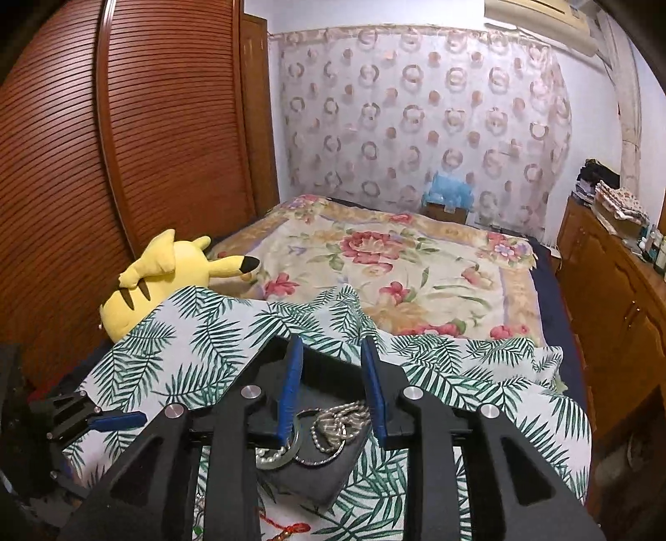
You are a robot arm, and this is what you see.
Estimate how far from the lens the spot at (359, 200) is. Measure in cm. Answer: approx. 208.4 centimetres
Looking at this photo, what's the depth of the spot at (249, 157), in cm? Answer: approx. 120.5 centimetres
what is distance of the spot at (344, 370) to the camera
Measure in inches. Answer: approx. 9.0 inches
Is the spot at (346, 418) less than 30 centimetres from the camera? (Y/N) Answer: Y
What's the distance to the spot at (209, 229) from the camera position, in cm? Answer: approx. 109.9 centimetres
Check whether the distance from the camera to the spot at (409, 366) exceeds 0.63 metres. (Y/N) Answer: N
